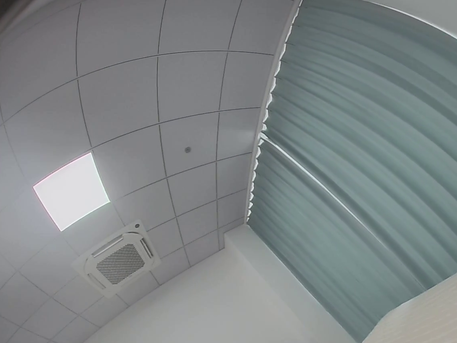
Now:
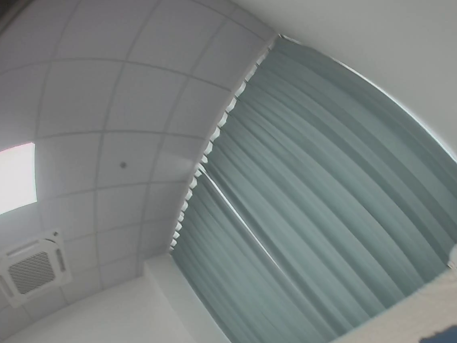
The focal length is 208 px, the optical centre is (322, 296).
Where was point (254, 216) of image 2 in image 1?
[329, 174]
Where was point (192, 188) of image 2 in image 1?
[257, 158]
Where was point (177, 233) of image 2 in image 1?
[251, 203]
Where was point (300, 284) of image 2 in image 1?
[384, 237]
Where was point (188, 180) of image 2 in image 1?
[253, 150]
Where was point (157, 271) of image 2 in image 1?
[238, 241]
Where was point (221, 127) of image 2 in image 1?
[273, 92]
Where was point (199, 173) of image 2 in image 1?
[262, 142]
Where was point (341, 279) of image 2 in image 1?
[427, 228]
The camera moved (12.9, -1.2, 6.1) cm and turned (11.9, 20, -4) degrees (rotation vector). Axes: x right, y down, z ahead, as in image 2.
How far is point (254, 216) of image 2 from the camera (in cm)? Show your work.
In image 1: (329, 174)
Lens distortion: too large to triangulate
Estimated depth: about 195.6 cm
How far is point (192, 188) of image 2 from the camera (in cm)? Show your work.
In image 1: (257, 158)
Lens distortion: too large to triangulate
Estimated depth: about 222.2 cm
